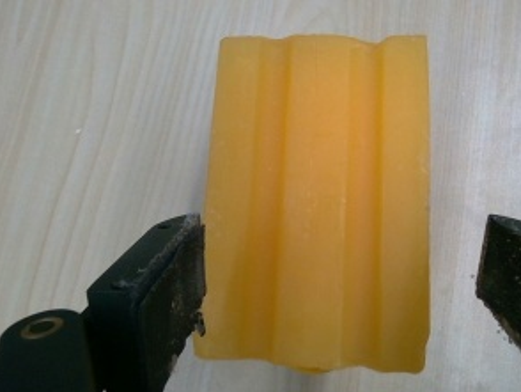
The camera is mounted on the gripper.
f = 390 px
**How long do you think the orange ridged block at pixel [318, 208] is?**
10.7 cm

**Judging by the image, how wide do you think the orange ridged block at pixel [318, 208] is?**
6.9 cm

